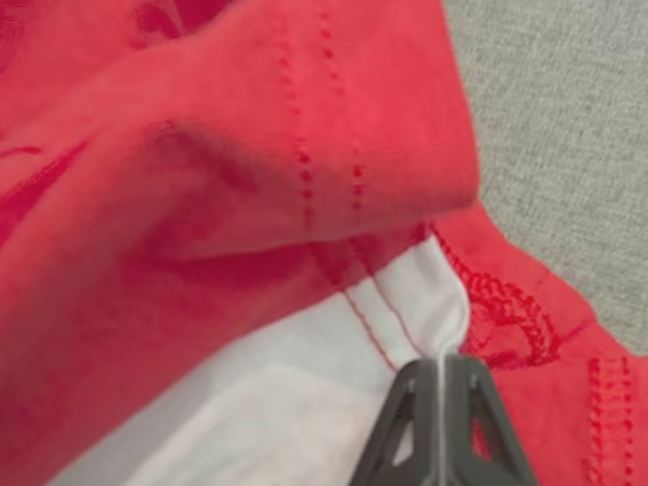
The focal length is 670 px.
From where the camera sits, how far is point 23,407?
0.359 feet

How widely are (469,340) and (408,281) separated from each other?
0.049 feet

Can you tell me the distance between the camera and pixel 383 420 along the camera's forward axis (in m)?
0.09

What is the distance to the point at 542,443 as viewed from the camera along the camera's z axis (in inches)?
3.79

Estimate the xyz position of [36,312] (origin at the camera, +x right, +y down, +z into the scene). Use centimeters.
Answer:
(-4.2, 1.1, 10.4)

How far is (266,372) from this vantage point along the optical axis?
116mm

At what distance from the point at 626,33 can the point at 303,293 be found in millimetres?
120

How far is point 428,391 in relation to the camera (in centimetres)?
9.3

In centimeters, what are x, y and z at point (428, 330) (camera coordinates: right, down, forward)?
(1.8, 1.5, 11.4)

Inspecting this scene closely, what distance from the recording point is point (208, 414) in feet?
0.37

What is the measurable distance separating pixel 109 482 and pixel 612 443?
0.08 metres

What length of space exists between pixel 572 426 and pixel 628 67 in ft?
0.36

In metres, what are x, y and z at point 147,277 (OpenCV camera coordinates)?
(-0.028, 0.006, 0.111)

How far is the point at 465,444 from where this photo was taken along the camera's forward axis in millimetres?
81

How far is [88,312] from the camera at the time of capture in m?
0.11

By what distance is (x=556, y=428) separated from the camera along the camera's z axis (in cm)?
9.7

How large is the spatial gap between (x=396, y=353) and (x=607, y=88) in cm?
9.5
